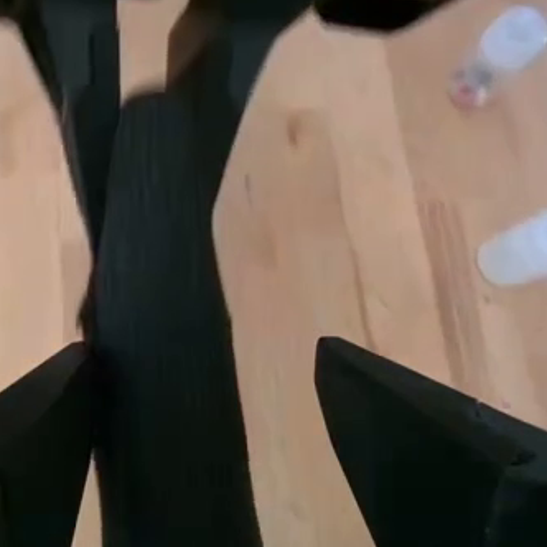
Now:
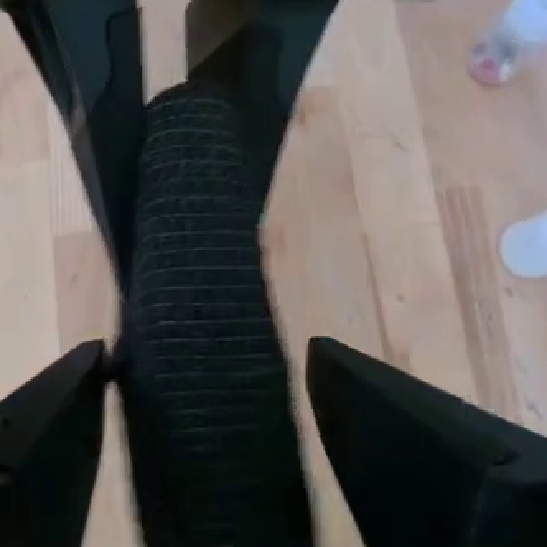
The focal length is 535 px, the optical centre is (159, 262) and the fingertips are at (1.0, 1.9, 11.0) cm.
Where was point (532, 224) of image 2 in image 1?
[506, 236]
